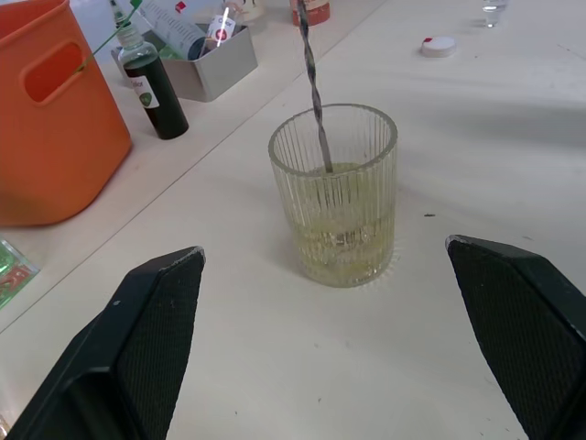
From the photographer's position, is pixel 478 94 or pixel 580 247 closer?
pixel 580 247

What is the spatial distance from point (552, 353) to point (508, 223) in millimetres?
215

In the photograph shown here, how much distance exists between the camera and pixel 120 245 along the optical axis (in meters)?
0.31

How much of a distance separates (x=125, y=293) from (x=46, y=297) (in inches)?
10.84

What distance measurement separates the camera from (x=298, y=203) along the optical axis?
191mm

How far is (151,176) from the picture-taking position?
1.221 ft

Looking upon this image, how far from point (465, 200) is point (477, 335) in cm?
20.6

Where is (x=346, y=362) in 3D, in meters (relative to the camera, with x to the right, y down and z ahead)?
(0.031, 0.081, 0.204)

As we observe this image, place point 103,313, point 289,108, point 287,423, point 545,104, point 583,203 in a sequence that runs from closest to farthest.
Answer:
point 103,313, point 287,423, point 583,203, point 545,104, point 289,108

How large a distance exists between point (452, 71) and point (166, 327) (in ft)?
1.41

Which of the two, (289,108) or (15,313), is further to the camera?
(289,108)

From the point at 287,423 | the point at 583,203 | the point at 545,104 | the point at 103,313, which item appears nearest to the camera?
the point at 103,313

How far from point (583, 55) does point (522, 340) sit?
0.44 m

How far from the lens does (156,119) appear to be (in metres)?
0.39

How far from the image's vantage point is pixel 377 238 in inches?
8.35

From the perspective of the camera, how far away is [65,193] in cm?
32.4

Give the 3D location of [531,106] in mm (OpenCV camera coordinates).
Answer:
(223, -105, 330)

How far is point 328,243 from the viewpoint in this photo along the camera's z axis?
0.667 feet

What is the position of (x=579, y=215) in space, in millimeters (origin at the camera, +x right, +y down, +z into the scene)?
(196, -3, 242)

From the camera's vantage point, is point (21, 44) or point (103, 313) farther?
point (21, 44)

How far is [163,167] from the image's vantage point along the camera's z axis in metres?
0.38

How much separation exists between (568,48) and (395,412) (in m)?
0.43

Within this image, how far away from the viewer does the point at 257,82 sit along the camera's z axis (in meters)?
0.47
